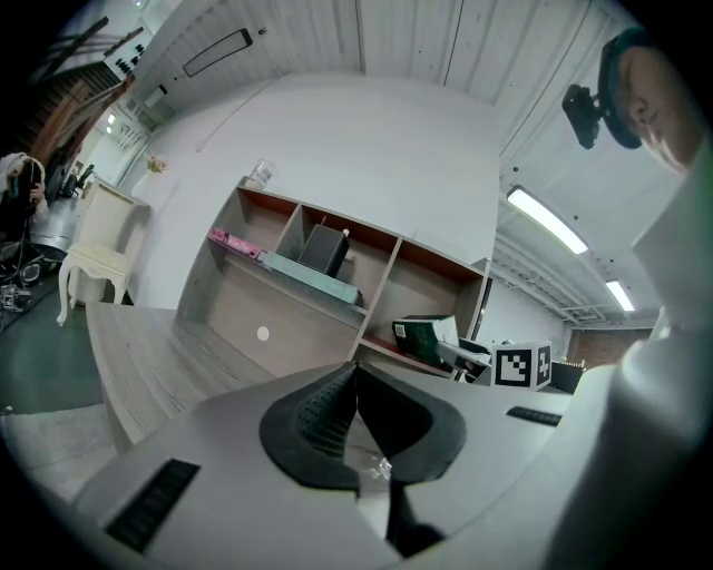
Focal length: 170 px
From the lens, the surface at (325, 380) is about 3.2 in away.
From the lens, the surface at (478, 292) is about 15.2 in away.
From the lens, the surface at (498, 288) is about 115.7 in away.
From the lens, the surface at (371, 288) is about 20.9 in away.
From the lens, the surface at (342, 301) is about 14.5 in away.
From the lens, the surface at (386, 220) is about 22.3 in away.
